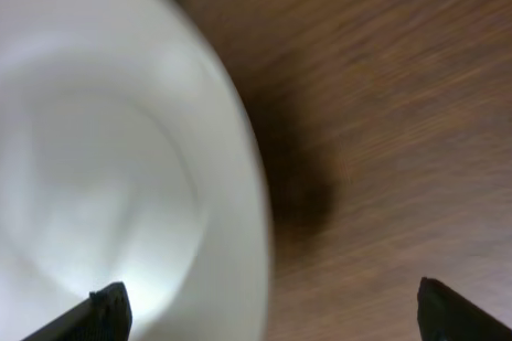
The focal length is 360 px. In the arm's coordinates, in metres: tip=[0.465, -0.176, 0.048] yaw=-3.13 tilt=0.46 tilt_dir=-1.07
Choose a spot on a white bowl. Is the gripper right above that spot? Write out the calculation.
White bowl: pixel (89, 188)
Spot straight below the gripper: (294, 253)
Error right in the image ~ -0.097 m
Error up in the image ~ 0.024 m
Image right, in the arm's axes = (cos(yaw), sin(yaw)) = (cos(-3.13), sin(-3.13)) = (-1.000, -0.012)
Image up, in the arm's axes = (-sin(yaw), cos(yaw)) = (0.012, -1.000)
Move = error right * image right + error up * image up = -0.097 * (-1.000, -0.012) + 0.024 * (0.012, -1.000) = (0.097, -0.023) m
Target = tip + move = (0.465, -0.176) + (0.097, -0.023) = (0.562, -0.199) m
Distance to move = sqrt(0.097**2 + (-0.023)**2) = 0.100 m
Lined up (within 0.02 m)? 0.100 >= 0.02, so no
